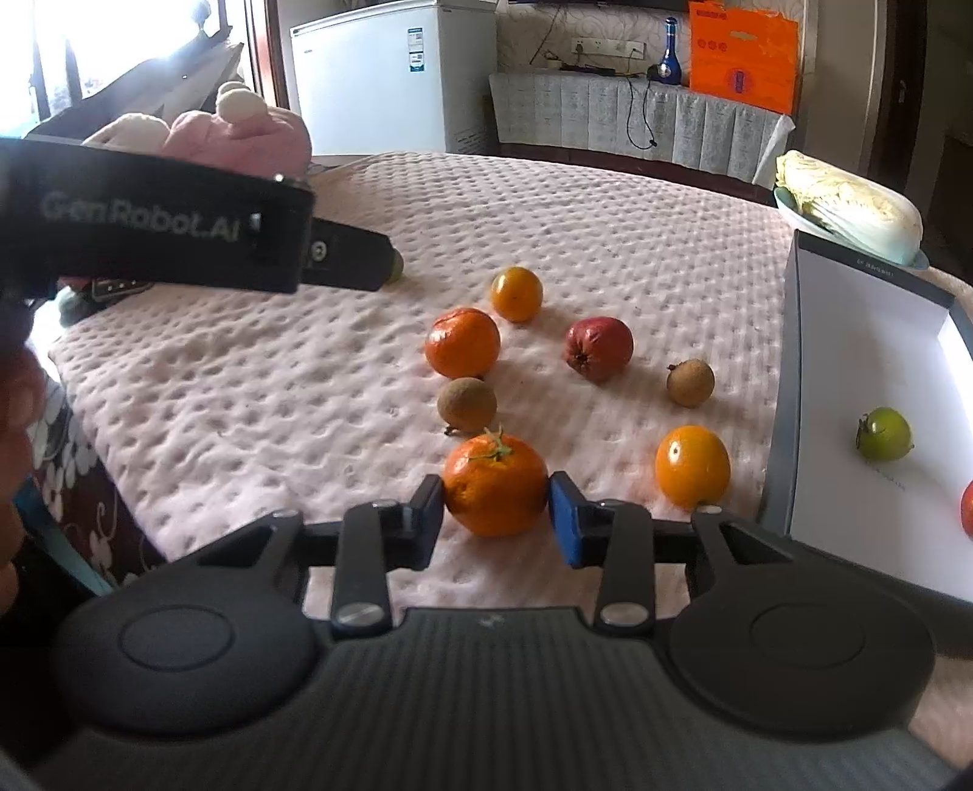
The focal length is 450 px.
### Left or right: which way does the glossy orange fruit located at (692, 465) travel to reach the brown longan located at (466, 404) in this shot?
left

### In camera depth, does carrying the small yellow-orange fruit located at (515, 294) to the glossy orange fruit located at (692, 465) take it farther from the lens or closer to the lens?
closer

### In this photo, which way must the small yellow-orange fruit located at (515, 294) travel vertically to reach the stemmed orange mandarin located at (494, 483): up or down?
down

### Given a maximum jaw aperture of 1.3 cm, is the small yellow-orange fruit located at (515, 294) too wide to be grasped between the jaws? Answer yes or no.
yes

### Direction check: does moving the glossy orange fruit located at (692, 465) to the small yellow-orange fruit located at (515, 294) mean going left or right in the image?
left

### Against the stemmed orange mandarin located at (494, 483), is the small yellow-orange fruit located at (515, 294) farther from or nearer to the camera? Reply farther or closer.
farther

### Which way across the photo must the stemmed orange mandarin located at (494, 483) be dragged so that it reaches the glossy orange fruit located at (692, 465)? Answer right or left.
right

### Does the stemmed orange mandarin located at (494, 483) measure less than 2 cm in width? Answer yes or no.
no

